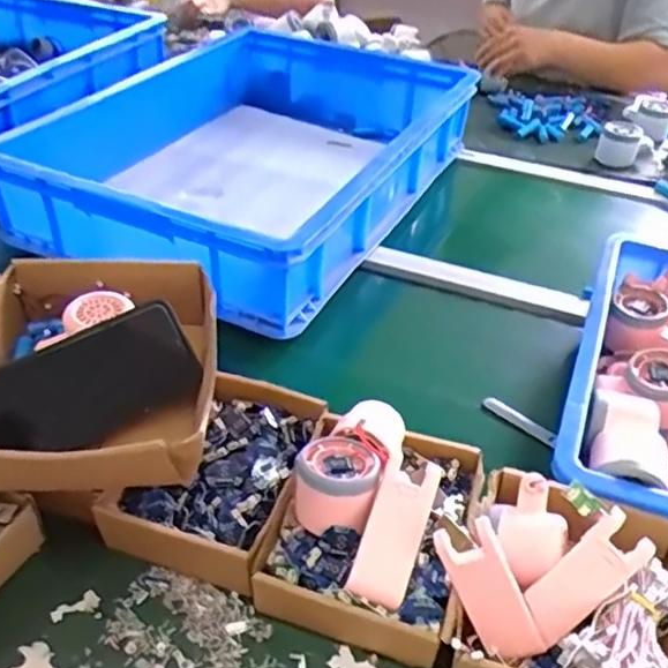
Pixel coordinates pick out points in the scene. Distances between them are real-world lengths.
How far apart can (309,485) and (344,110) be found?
79.7 cm

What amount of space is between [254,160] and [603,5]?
0.735 metres

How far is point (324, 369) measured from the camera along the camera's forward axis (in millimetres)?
836

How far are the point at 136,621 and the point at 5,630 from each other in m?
0.091

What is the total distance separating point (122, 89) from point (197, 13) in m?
0.632

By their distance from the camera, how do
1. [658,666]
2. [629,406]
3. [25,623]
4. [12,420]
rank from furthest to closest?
[629,406] → [12,420] → [25,623] → [658,666]

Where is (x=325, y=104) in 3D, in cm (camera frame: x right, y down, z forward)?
(-1.4, -37.3, 117.6)

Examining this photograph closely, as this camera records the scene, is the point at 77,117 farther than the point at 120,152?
No

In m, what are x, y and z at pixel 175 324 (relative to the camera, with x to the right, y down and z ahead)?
(-0.131, -0.007, 0.586)

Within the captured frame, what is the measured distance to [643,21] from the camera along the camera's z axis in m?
1.259

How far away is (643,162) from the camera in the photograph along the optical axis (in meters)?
1.130

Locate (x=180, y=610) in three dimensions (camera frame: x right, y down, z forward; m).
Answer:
(-0.112, 0.202, 0.507)

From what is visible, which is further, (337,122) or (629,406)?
(337,122)

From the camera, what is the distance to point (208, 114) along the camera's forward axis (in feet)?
3.699

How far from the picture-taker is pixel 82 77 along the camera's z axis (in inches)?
41.82

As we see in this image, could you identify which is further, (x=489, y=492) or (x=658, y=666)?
(x=489, y=492)

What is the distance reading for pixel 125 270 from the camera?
2.105 ft

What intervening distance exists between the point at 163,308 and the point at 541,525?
1.085 ft

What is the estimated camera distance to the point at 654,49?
1254 millimetres

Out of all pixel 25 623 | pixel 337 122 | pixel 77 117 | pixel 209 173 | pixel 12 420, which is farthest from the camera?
pixel 337 122

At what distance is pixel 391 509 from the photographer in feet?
1.607

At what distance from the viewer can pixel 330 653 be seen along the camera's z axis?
49.1 cm

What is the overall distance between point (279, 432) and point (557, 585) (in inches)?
9.78
